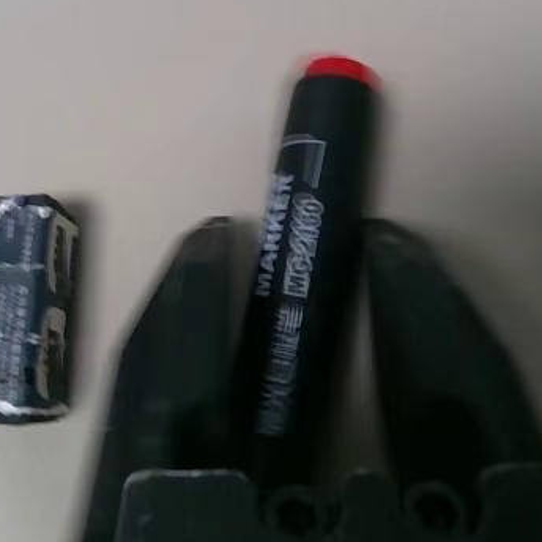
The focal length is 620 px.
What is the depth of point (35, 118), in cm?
13.8
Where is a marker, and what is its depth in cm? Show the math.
Position in the image: (309, 252)
Endpoints: (257, 263), (353, 282)
Size in pixels = √((353 - 257)² + (282 - 263)²) = 98 px
Real size ≈ 1.7 cm
Distance from the camera = focal length × real size / size in pixels = 620 × 1.7 / 98 = 10.8 cm
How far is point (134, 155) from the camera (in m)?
0.13
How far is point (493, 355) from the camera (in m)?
0.09
